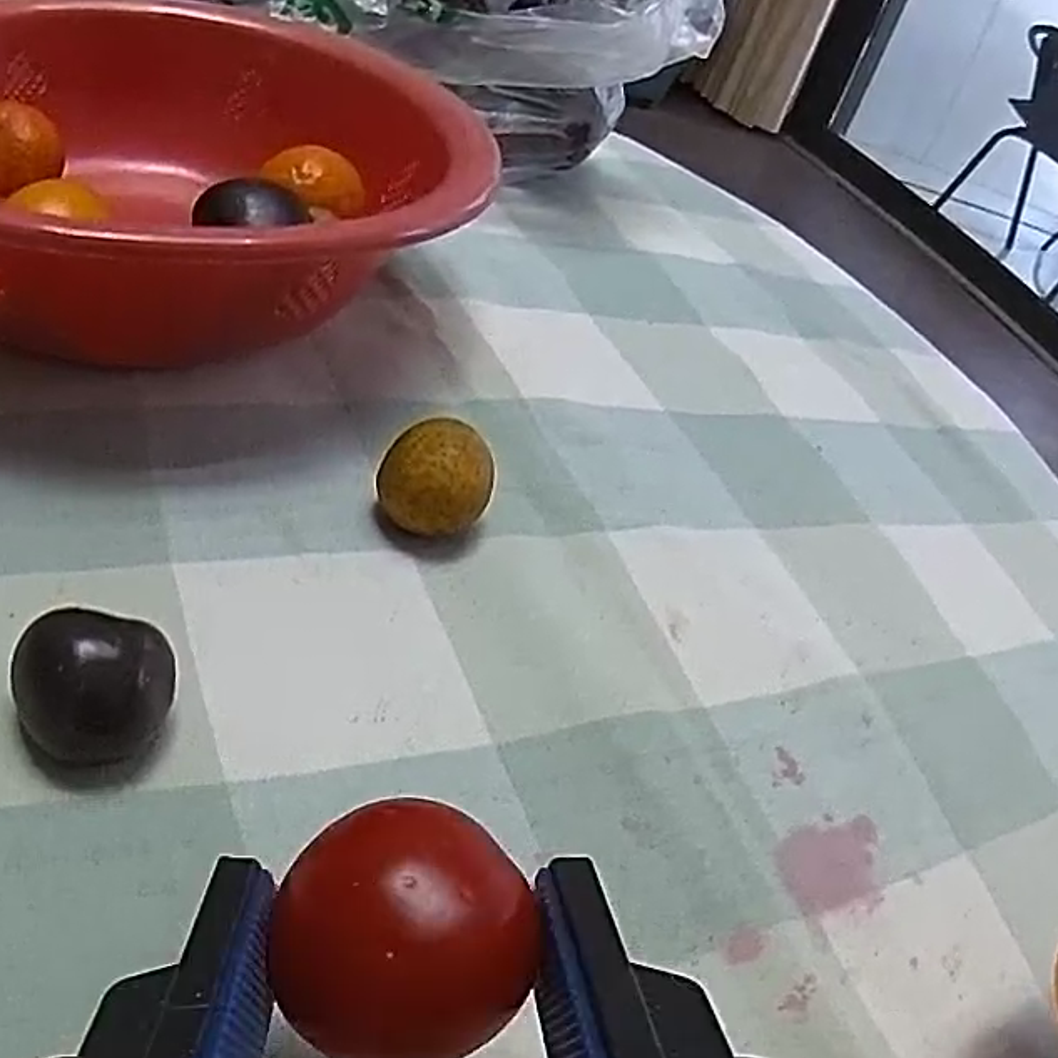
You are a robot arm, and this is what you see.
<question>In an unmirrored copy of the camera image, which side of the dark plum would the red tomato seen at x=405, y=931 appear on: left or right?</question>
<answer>right</answer>
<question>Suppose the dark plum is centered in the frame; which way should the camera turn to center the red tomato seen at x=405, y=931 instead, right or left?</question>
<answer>right</answer>
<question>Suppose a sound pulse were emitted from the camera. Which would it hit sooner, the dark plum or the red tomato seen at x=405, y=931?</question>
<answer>the red tomato</answer>
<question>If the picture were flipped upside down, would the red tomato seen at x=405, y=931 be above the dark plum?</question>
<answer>yes</answer>
